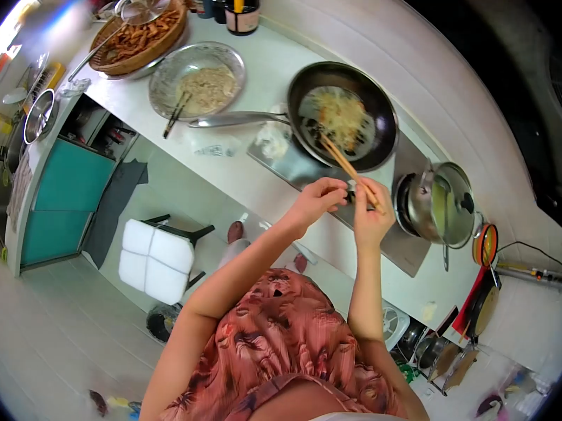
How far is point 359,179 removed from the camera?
0.349m

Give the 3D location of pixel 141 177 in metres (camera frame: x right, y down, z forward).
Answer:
(-0.916, -0.221, 1.203)

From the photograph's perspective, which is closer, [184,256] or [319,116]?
[319,116]

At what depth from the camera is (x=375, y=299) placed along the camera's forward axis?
1.164 ft

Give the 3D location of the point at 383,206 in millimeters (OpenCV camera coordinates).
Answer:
(163, -7, 315)

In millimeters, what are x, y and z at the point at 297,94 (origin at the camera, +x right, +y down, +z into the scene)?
(45, -295, 489)

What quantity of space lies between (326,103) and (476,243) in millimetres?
935

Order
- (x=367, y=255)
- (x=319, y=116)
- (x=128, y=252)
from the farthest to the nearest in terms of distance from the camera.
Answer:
(x=128, y=252) → (x=319, y=116) → (x=367, y=255)

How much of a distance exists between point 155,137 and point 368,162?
62.0 cm

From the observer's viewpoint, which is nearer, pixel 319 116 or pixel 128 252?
pixel 319 116

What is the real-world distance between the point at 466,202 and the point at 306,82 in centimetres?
53.8

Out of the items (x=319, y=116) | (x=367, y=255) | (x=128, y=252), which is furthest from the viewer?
(x=128, y=252)

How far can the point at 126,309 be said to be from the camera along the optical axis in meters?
1.155

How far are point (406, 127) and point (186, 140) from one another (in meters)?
0.751

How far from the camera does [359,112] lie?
546 mm

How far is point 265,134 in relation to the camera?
0.557 metres

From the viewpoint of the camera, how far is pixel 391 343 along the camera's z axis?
1172 mm

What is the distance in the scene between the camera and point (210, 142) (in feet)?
1.814

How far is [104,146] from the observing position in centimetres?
102.8

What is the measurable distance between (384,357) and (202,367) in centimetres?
29.3

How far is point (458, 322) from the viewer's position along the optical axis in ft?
2.481

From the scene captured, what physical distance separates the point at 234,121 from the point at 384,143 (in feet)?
1.322
